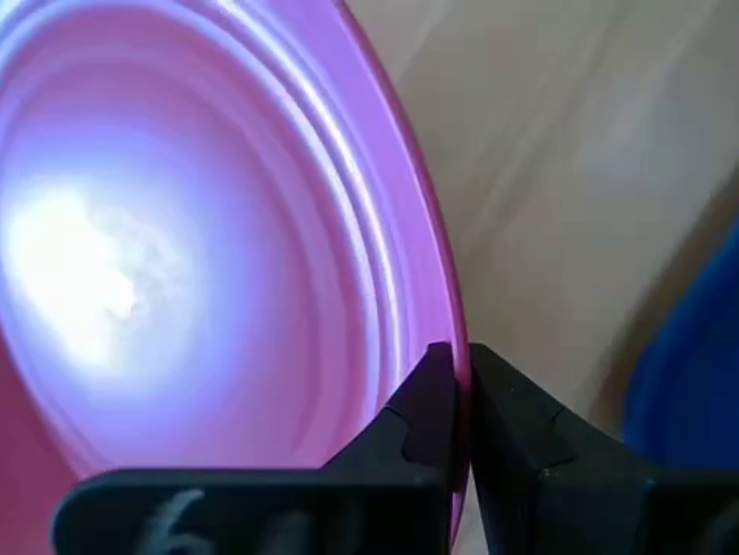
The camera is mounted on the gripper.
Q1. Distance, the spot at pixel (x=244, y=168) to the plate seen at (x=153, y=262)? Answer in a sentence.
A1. The real-world distance between the spot at pixel (x=244, y=168) and the plate seen at (x=153, y=262) is approximately 4.2 centimetres.

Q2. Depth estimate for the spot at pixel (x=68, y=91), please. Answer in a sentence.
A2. The distance between the camera and the spot at pixel (x=68, y=91) comes out to 14.9 centimetres.

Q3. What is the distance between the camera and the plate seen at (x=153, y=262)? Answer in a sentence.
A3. Looking through the camera, the plate seen at (x=153, y=262) is about 15.0 centimetres away.

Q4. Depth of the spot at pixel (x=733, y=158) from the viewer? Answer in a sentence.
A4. In this image, the depth of the spot at pixel (x=733, y=158) is roughly 19.2 centimetres.

